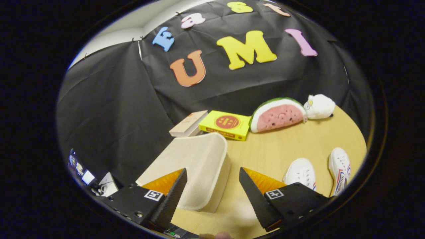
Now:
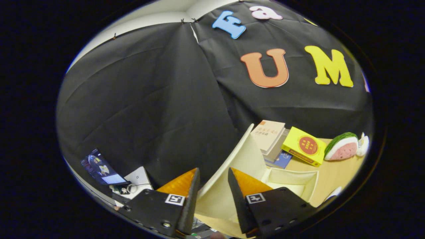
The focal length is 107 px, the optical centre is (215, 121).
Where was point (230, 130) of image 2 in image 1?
hidden
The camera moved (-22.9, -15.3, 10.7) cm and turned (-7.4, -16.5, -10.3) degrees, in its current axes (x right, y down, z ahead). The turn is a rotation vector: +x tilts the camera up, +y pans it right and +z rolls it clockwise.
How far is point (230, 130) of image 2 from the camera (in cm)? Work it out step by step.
Same point in image 1: hidden, so can't triangulate
Estimated depth ≈ 86.4 cm
